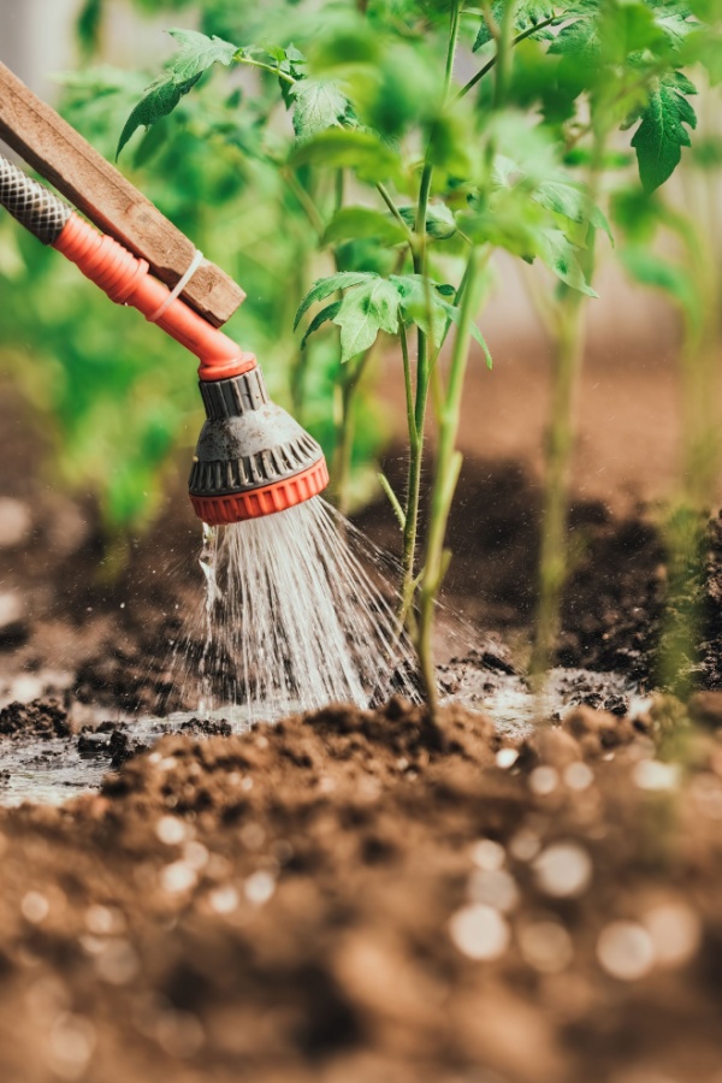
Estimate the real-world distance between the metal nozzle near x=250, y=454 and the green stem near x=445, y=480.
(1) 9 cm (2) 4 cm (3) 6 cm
(1)
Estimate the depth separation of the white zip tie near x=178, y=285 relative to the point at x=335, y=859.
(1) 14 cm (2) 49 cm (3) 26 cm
(1)
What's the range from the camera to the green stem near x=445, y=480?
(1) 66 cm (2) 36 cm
(1)
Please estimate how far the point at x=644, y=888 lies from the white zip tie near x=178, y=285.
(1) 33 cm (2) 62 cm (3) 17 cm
(1)
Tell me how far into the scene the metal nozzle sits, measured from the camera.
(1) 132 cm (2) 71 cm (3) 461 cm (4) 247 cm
(2)
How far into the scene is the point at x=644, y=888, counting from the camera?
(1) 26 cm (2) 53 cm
(2)
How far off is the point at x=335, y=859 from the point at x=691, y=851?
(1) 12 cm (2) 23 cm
(1)
